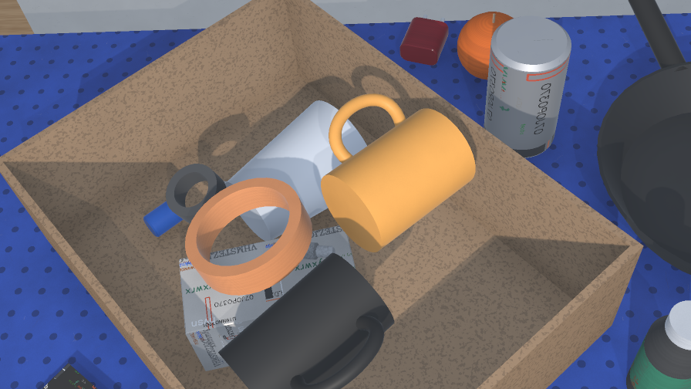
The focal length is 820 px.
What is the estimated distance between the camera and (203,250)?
0.63 meters

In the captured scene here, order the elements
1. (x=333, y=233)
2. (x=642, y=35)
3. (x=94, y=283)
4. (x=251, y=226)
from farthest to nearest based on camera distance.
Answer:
1. (x=642, y=35)
2. (x=251, y=226)
3. (x=333, y=233)
4. (x=94, y=283)

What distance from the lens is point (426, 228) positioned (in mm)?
723

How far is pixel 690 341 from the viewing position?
0.53 m

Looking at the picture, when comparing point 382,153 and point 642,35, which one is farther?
point 642,35

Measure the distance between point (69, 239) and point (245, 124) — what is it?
199 millimetres

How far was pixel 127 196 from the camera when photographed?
0.77m

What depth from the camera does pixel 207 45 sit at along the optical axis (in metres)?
0.73

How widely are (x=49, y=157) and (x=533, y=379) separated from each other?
0.43m

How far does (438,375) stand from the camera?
0.64 m

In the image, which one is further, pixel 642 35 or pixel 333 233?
pixel 642 35

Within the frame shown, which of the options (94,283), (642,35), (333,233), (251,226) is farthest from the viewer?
(642,35)

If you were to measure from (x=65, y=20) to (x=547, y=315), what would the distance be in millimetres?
943

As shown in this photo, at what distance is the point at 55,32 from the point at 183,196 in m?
0.73

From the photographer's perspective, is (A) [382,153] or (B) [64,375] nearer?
(A) [382,153]

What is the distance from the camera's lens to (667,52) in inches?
30.03

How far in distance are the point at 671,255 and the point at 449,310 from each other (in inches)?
7.04

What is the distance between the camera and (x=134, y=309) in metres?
0.70

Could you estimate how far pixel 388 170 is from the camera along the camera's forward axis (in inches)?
23.38

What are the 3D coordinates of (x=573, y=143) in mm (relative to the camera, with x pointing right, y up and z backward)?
(214, 47, -768)

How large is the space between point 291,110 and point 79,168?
0.702ft

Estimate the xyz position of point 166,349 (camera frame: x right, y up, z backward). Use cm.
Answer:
(-14.8, -12.8, -67.5)

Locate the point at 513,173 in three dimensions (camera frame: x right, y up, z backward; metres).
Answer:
(0.128, 0.016, -0.626)
